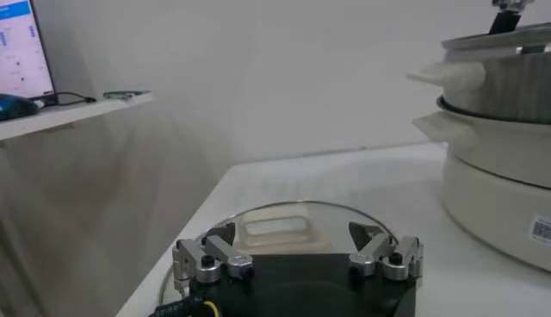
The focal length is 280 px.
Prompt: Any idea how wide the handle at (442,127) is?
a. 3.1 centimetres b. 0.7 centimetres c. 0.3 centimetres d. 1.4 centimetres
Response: a

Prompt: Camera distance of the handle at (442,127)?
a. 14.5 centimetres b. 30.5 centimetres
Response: b

